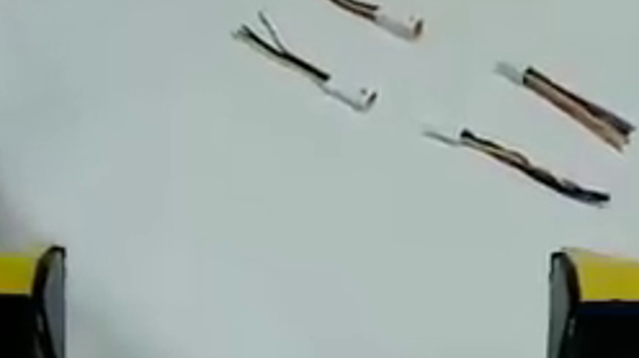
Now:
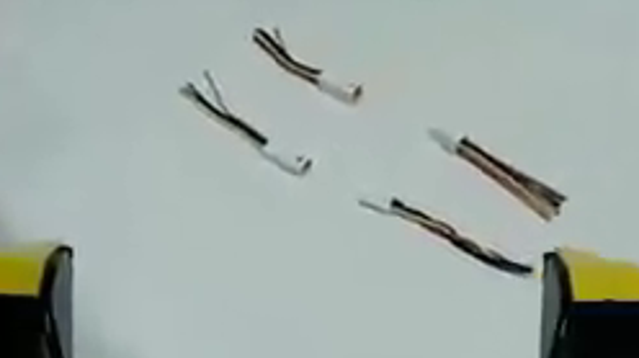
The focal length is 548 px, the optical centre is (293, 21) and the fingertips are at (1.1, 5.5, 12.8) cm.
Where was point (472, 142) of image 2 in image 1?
[538, 73]
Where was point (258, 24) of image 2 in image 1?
out of view
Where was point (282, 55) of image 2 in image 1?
out of view
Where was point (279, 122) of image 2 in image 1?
[339, 58]
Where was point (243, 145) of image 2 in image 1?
[303, 81]
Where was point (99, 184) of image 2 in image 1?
[151, 130]
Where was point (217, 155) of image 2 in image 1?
[275, 94]
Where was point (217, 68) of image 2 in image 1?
[272, 9]
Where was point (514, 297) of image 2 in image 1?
[590, 227]
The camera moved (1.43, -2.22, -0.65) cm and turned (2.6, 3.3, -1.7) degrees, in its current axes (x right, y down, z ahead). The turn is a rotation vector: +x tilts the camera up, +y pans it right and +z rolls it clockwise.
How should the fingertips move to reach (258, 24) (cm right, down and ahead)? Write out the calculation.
Same point in image 1: out of view, so can't triangulate
Depth ~ 38.2 cm
Right of the camera = (x - centre x) * depth / focal length = (258 - 293) * 38.2 / 548 = -2.4 cm
Down from the camera = (y - centre y) * depth / focal length = (24 - 21) * 38.2 / 548 = 0.2 cm
Offset = (right, down, depth) - fingertips = (-2.4, 0.2, 38.2) - (1.1, 5.5, 12.8) = (-3.5, -5.3, 25.4) cm
Between the fingers? no
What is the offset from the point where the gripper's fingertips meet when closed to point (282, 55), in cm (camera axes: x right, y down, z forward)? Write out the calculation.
Same point in image 1: out of view, so can't triangulate
Depth ~ 35.5 cm
Right of the camera = (x - centre x) * depth / focal length = (282 - 293) * 35.5 / 548 = -0.7 cm
Down from the camera = (y - centre y) * depth / focal length = (55 - 21) * 35.5 / 548 = 2.2 cm
Offset = (right, down, depth) - fingertips = (-0.7, 2.2, 35.5) - (1.1, 5.5, 12.8) = (-1.8, -3.3, 22.7) cm
Between the fingers? no
